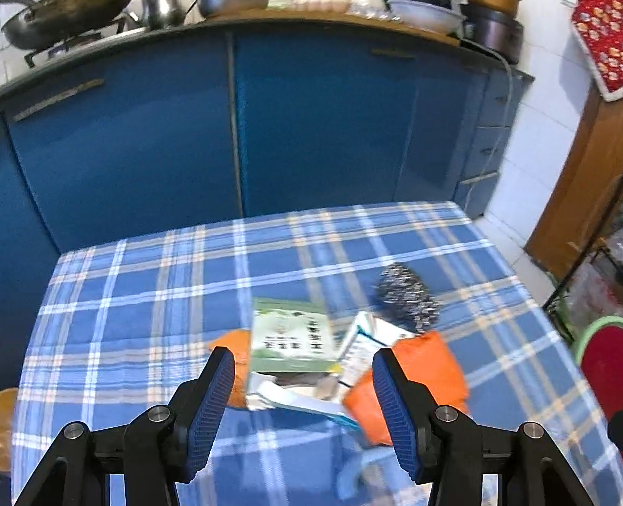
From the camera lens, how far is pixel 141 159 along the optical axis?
435mm

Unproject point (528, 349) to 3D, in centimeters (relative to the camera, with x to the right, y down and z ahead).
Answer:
(21.7, 9.1, 24.0)

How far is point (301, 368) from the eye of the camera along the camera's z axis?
6.82 inches

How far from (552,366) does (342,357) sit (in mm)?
222

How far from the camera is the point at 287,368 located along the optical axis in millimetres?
172

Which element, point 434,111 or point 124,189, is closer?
point 124,189

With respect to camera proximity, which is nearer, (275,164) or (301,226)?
(301,226)

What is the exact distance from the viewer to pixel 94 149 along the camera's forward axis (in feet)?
1.219

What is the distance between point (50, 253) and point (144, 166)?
0.785ft

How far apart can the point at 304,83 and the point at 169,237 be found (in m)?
0.379

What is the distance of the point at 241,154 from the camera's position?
1.775 feet

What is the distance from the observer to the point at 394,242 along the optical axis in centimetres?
34.8

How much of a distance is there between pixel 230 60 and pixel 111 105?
202 millimetres

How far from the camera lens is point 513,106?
97.5cm

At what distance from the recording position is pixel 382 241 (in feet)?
1.144

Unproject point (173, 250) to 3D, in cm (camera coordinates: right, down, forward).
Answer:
(-15.6, -0.4, 32.4)

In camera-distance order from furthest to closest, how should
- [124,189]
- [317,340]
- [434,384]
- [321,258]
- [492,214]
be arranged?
[492,214] → [124,189] → [321,258] → [317,340] → [434,384]

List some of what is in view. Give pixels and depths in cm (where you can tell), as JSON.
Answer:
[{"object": "orange bag", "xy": [418, 376]}, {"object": "blue plaid tablecloth", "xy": [154, 311], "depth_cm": 26.1}, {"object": "steel scourer", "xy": [405, 299], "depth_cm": 24.5}, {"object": "red bin", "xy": [621, 372]}, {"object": "green-and-white carton", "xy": [291, 337], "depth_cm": 19.7}, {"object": "blue cabinets", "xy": [323, 123], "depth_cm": 59.4}]
